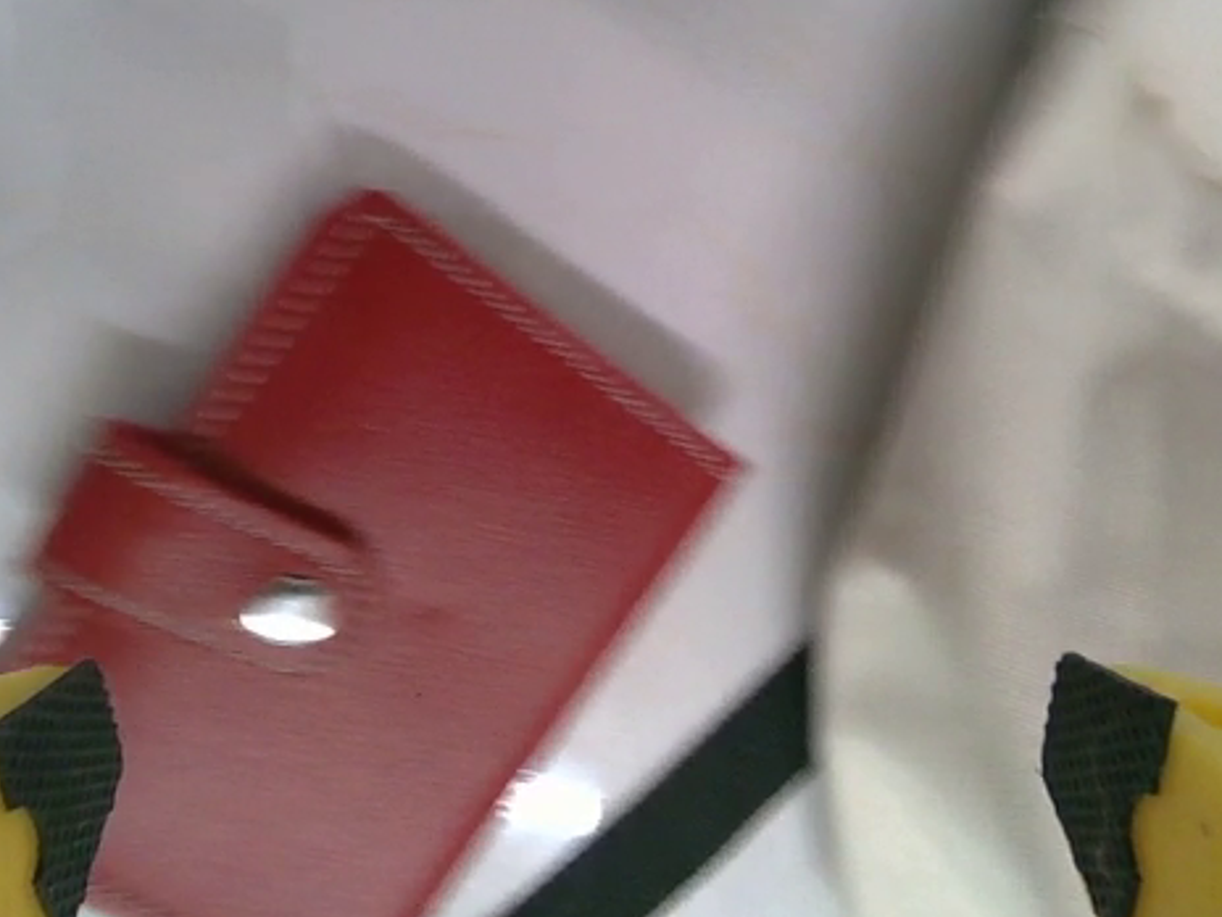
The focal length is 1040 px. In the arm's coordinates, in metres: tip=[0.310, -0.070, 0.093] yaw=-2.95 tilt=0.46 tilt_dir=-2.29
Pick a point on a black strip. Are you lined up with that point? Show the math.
Black strip: pixel (614, 886)
Where the gripper would land: (425, 499)
Gap right in the image ≈ 0.036 m
Gap up in the image ≈ -0.085 m
Image right, in the arm's axes = (cos(yaw), sin(yaw)) = (cos(-2.95), sin(-2.95)) = (-0.982, -0.190)
Image up, in the arm's axes = (-sin(yaw), cos(yaw)) = (0.190, -0.982)
Move = gap right * image right + gap up * image up = 0.036 * (-0.982, -0.190) + (-0.085) * (0.190, -0.982) = (-0.052, 0.077) m
Goal = tip + move = (0.310, -0.070) + (-0.052, 0.077) = (0.258, 0.007) m
Length of the move = sqrt((-0.052)^2 + 0.077^2) = 0.093 m
Lined up (within 0.02 m)? 0.093 >= 0.02, so no
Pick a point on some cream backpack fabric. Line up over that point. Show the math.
Cream backpack fabric: pixel (1141, 459)
Where the gripper would land: (425, 499)
Gap right in the image ≈ 0.111 m
Gap up in the image ≈ -0.001 m
Image right, in the arm's axes = (cos(yaw), sin(yaw)) = (cos(-2.95), sin(-2.95)) = (-0.982, -0.190)
Image up, in the arm's axes = (-sin(yaw), cos(yaw)) = (0.190, -0.982)
Move = gap right * image right + gap up * image up = 0.111 * (-0.982, -0.190) + (-0.001) * (0.190, -0.982) = (-0.109, -0.020) m
Goal = tip + move = (0.310, -0.070) + (-0.109, -0.020) = (0.201, -0.090) m
Length of the move = sqrt((-0.109)^2 + (-0.020)^2) = 0.111 m
Lined up to begin with (within 0.02 m)? 0.111 >= 0.02, so no
